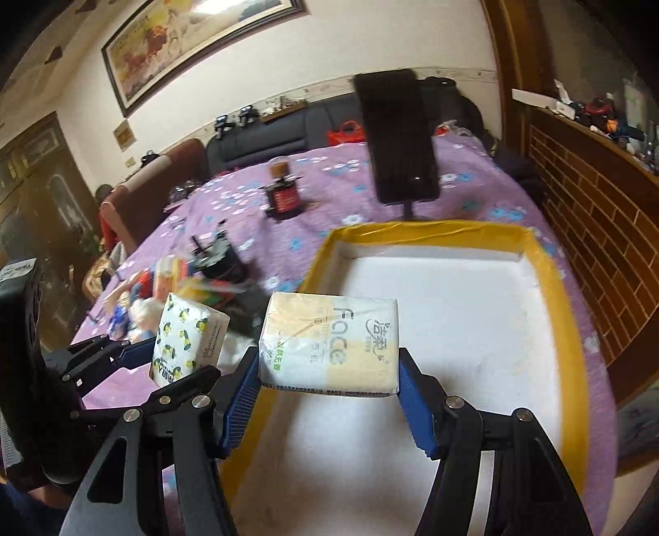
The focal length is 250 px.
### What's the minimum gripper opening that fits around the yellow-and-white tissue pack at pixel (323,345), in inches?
~2.6 in

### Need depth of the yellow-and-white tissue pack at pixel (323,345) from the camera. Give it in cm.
~11.2 cm

